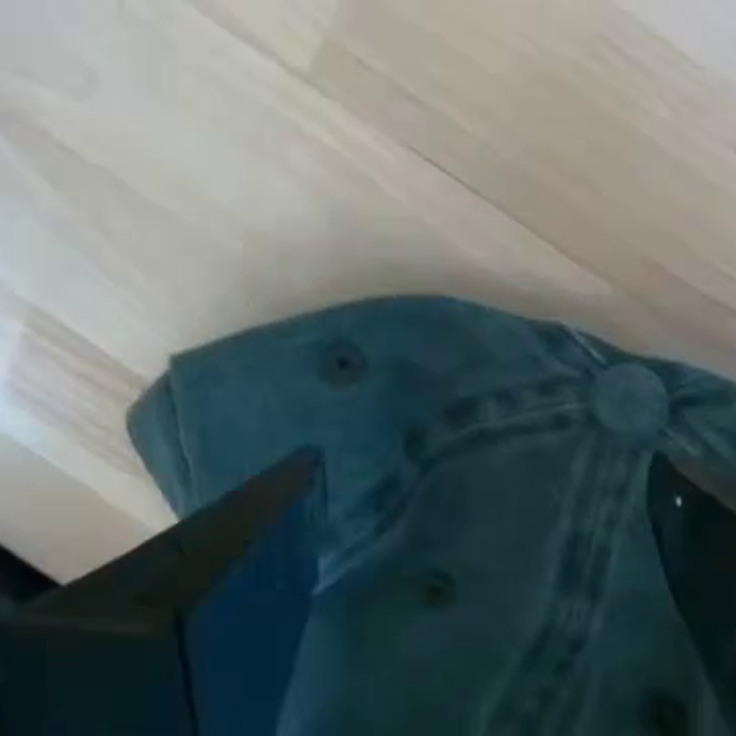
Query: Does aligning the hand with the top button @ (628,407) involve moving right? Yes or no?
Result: yes
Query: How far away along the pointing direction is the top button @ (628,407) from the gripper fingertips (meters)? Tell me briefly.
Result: 0.034 m ahead.
